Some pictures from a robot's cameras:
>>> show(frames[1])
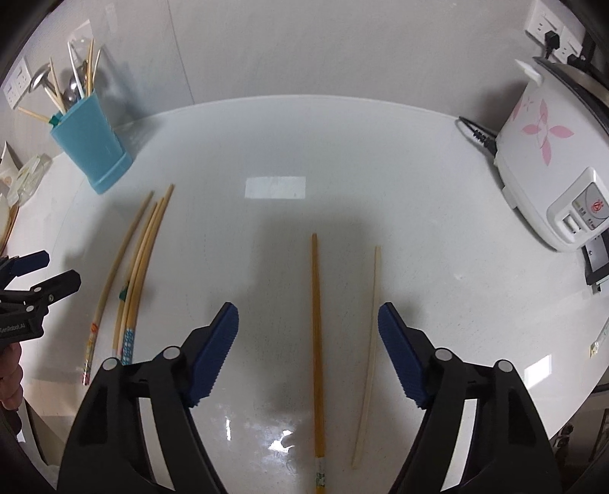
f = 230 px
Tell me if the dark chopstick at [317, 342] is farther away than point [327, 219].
No
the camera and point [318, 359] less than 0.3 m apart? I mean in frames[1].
Yes
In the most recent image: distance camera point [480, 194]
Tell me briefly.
The z-distance from the camera to point [480, 194] is 0.243 m.
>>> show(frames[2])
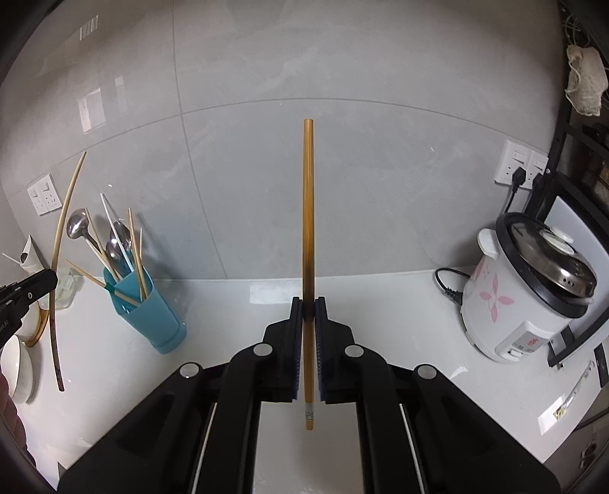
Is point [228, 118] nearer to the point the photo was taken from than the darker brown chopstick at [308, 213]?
No
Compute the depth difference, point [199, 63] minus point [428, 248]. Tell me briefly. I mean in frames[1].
Depth-wise, point [199, 63] exceeds point [428, 248] by 0.034 m.
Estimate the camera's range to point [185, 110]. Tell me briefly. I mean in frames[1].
Seen from the camera, point [185, 110] lies at a depth of 0.308 m.
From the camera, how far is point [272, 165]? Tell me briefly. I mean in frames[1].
Measured from the camera, point [272, 165] is 0.246 m away.
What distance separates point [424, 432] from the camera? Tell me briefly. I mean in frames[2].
The depth of point [424, 432] is 0.046 m.
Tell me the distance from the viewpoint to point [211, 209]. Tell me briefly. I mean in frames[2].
Looking through the camera, point [211, 209] is about 0.357 m away.
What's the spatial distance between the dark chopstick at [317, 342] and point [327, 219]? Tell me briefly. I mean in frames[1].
Going straight from the dark chopstick at [317, 342] to point [327, 219] covers 0.110 m.
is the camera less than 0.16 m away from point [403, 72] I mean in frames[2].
No
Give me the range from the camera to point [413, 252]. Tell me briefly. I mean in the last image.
Point [413, 252] sits 0.450 m from the camera.
